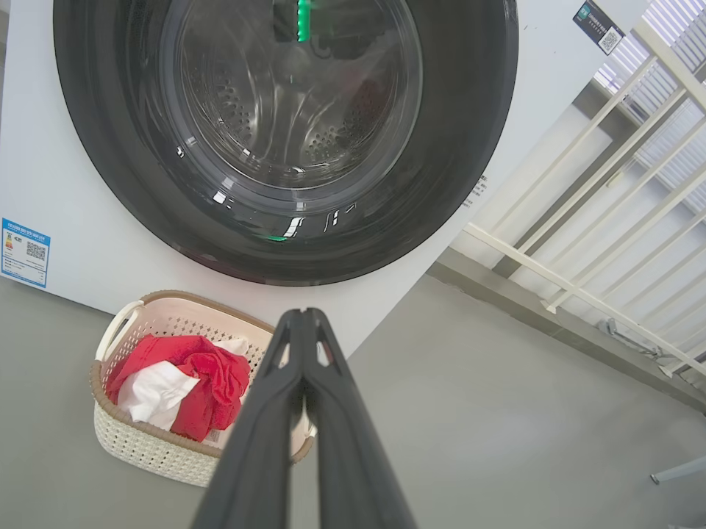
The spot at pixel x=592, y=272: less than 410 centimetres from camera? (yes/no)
yes
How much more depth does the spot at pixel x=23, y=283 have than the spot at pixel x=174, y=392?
Around 12.6 centimetres deeper.
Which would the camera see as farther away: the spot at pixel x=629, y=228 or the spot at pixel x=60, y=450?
The spot at pixel x=629, y=228 is further.
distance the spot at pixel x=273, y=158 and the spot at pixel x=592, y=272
Looks like 183.6 centimetres.
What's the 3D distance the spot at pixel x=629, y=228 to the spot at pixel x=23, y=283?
~213.1 centimetres
